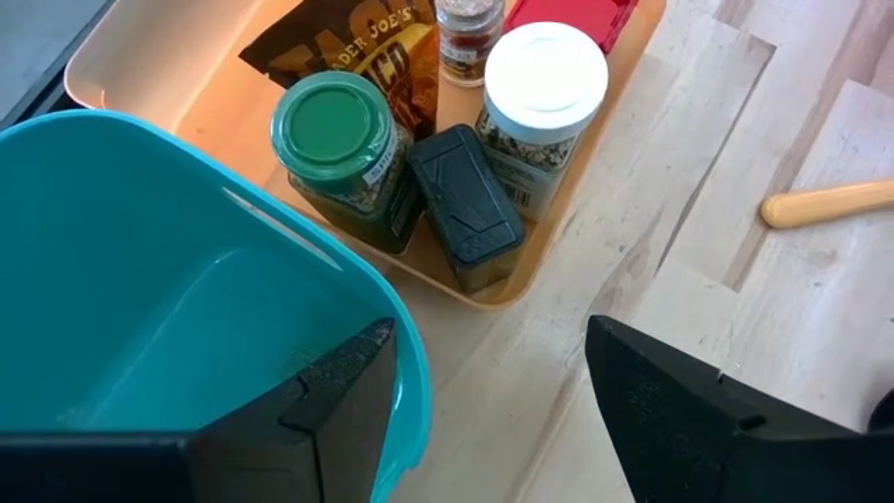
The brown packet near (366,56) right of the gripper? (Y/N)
N.
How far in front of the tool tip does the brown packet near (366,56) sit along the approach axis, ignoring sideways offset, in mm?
114 mm.
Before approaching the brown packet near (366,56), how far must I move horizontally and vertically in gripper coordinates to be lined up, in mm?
47 mm left; 70 mm up.
